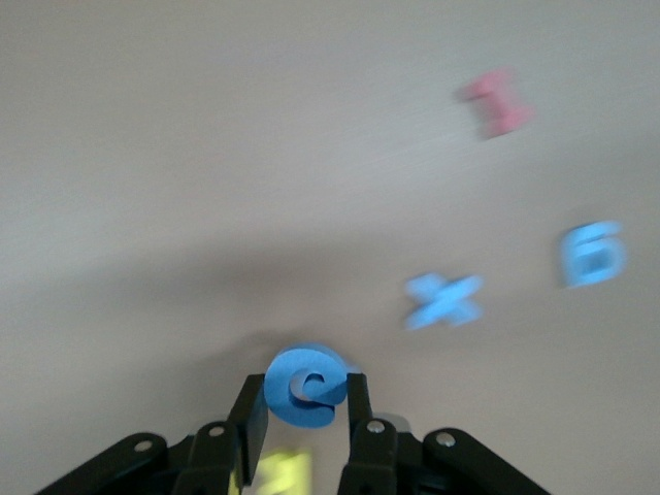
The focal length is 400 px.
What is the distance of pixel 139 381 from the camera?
0.752 ft

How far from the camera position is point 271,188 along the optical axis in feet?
0.714

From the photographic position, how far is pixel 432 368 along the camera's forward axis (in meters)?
0.229

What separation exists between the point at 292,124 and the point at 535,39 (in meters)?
0.136

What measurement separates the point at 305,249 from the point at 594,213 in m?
0.161

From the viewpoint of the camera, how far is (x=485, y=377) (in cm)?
23.0

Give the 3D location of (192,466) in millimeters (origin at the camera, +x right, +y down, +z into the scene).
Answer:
(-33, 52, 94)

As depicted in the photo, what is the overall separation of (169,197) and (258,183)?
0.049 meters

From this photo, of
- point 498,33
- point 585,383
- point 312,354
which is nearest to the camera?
point 312,354

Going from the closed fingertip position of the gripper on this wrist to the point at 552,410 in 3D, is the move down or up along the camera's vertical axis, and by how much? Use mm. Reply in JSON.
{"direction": "down", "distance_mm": 35}

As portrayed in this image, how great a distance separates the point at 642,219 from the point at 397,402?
0.563 feet

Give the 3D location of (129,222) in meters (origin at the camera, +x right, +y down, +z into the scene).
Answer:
(-0.112, -0.015, 0.219)

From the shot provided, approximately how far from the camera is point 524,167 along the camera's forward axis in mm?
217

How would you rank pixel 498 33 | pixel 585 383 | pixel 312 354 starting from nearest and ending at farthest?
pixel 312 354 < pixel 498 33 < pixel 585 383

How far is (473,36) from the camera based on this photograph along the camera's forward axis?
0.209 meters

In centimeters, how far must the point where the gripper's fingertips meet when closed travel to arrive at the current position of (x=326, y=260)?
7.9

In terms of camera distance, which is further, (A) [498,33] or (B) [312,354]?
(A) [498,33]

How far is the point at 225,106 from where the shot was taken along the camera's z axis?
8.38 inches

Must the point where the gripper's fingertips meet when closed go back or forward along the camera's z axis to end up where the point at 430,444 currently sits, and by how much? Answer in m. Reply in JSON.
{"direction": "back", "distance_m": 0.057}

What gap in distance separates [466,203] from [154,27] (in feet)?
0.628

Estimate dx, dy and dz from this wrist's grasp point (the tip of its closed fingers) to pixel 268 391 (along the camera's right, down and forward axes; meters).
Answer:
(-0.013, -0.007, -0.017)

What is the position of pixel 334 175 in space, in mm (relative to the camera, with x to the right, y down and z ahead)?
(1, -40, 217)

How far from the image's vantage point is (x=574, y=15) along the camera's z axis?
208 mm

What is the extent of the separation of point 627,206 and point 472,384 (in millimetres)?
131

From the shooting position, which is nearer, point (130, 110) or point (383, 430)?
point (383, 430)

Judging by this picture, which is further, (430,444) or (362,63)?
(362,63)

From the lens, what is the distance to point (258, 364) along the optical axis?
22.8 centimetres
